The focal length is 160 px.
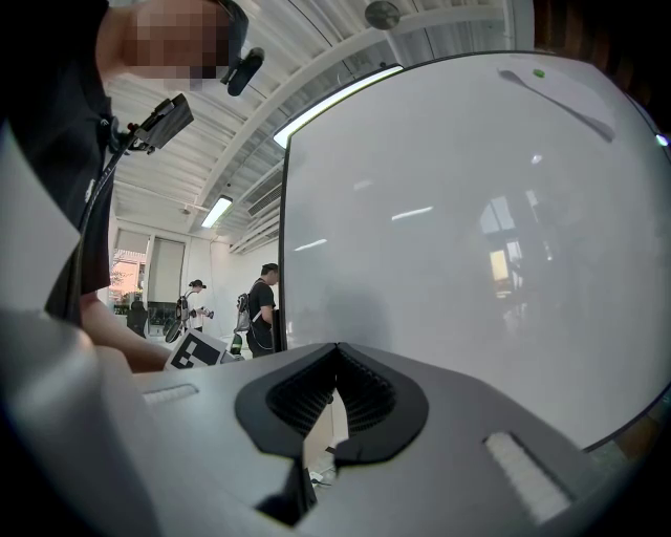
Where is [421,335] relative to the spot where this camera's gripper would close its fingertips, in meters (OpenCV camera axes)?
(0.122, 0.039, 0.084)

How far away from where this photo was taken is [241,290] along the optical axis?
141.23 inches

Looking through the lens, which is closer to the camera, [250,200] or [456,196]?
[456,196]

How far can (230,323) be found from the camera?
336.2 cm

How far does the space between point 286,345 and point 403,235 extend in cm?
31.6

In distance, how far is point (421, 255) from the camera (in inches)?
7.98

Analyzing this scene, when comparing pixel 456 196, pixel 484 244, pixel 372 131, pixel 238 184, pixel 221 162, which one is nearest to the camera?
pixel 484 244

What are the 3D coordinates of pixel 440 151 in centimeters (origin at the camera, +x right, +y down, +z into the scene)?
(16.3, -18.3, 19.1)

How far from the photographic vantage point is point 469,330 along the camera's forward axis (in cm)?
15.8

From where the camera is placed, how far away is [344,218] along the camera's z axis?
278 mm

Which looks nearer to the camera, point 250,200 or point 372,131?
point 372,131

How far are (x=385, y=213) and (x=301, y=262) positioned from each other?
0.19m

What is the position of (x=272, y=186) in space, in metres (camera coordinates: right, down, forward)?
(-0.954, -1.184, 2.068)

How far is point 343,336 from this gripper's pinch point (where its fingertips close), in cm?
16.2

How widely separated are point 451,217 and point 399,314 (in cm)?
15.2

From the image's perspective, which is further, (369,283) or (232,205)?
(232,205)

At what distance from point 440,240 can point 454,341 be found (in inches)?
5.28

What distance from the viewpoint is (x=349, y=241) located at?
267 mm

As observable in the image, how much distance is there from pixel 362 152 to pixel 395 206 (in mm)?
144

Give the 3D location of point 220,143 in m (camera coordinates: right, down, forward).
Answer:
(-1.307, -1.391, 1.257)

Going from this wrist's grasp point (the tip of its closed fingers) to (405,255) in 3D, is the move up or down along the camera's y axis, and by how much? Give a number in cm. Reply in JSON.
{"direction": "up", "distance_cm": 7.0}

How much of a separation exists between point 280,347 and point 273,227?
2680 mm

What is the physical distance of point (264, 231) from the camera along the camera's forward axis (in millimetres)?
2772

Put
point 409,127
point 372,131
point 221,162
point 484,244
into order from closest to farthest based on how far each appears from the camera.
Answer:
point 484,244 → point 409,127 → point 372,131 → point 221,162

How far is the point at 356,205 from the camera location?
266mm

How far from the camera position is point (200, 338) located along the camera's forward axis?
6.44 inches

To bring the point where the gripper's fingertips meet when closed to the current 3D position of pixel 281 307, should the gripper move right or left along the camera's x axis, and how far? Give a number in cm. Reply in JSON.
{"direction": "left", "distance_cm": 11.8}
